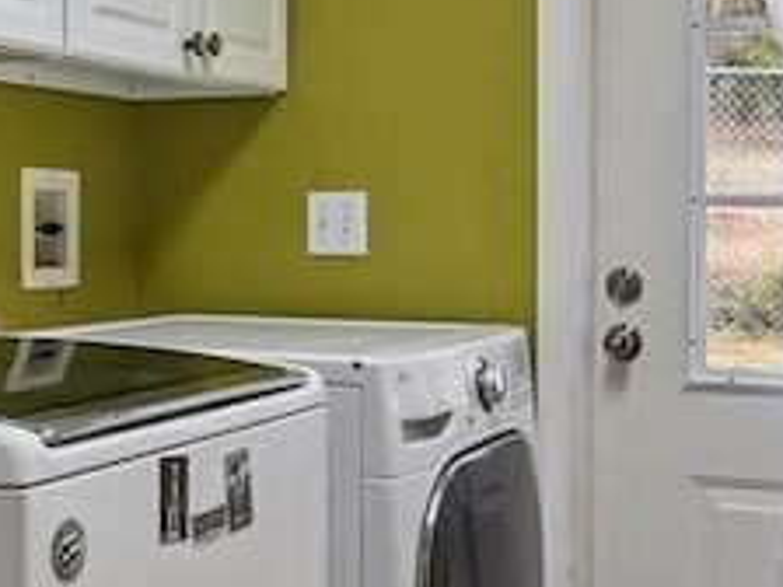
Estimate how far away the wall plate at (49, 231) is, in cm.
281.8
